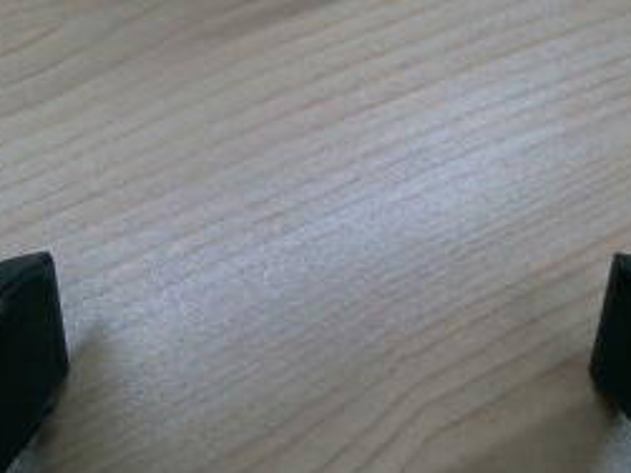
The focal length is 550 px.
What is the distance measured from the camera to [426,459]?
92 mm

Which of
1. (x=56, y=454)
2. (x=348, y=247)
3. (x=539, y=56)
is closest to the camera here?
(x=56, y=454)

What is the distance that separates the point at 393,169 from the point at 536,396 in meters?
0.05

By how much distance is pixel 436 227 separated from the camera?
0.11 m

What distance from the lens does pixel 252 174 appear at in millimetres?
115

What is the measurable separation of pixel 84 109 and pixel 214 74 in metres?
0.03

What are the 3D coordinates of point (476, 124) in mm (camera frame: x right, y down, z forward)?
(36, -25, 125)

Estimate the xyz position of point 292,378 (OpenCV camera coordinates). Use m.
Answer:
(-0.004, 0.025, 0.096)

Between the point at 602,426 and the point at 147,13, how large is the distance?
132mm

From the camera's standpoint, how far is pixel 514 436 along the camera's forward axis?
0.10 meters

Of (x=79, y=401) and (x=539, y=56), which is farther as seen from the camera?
(x=539, y=56)

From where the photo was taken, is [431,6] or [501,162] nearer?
[501,162]

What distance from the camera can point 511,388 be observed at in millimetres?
98

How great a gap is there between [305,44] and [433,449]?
0.09 meters

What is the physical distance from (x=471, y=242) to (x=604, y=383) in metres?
0.03

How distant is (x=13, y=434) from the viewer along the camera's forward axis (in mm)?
69

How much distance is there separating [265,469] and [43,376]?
3.8cm

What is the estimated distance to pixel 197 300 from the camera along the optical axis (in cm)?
10.1

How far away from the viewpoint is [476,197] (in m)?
0.12

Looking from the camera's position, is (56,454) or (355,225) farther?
(355,225)

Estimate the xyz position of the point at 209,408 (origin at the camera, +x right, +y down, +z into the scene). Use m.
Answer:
(-0.018, 0.030, 0.092)

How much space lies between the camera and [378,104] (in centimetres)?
12.5

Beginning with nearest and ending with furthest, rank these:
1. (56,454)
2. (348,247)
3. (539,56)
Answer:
(56,454)
(348,247)
(539,56)
